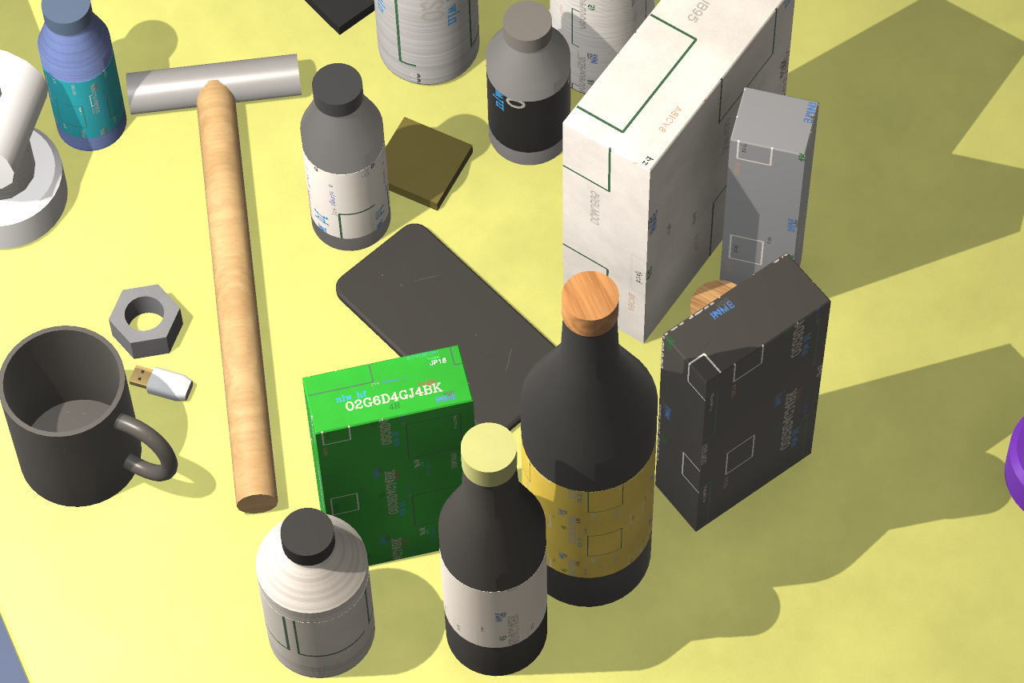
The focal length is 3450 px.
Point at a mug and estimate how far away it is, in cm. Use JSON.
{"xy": [76, 418], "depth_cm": 210.6}
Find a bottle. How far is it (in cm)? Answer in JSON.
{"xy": [528, 85], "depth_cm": 212.1}
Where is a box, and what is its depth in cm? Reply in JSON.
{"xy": [740, 391], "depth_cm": 194.5}
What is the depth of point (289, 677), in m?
2.024
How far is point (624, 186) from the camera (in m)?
1.990
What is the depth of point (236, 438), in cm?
207.7
